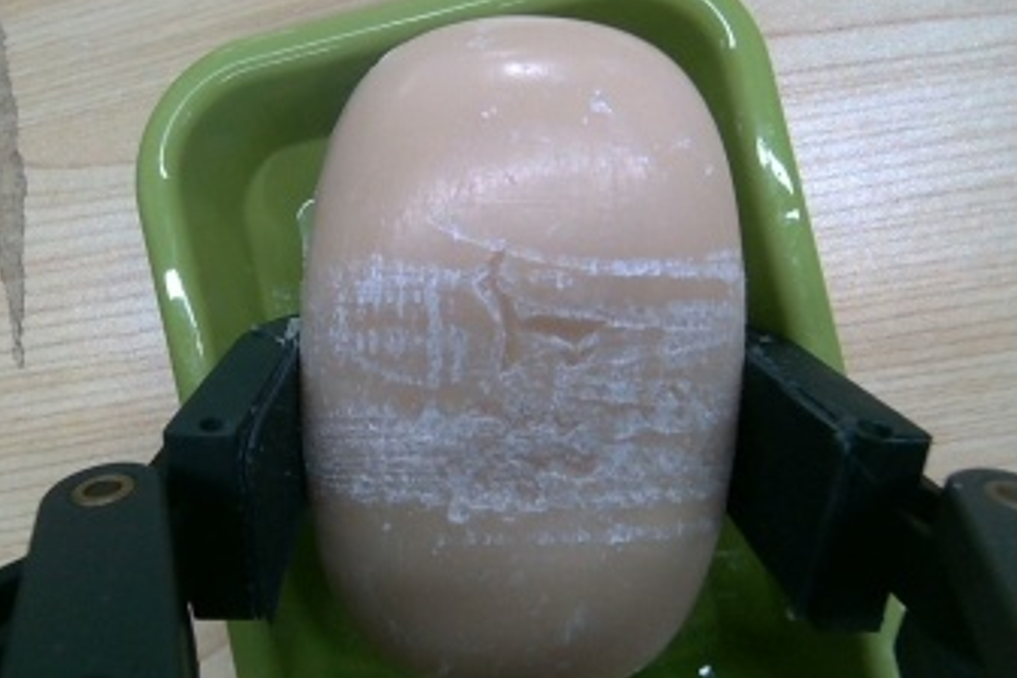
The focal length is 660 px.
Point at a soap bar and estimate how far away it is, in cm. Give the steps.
Pixel: (525, 346)
Edge pixels: (304, 360), (740, 360)
Size in pixels = 740 - 304 = 436 px
Real size: about 5.0 cm
Distance from the camera = focal length * real size / size in pixels = 660 * 5.0 / 436 = 7.6 cm
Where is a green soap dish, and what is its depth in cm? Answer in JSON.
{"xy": [246, 110], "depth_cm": 10.4}
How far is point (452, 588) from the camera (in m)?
0.075
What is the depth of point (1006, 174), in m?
0.124
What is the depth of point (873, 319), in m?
0.125
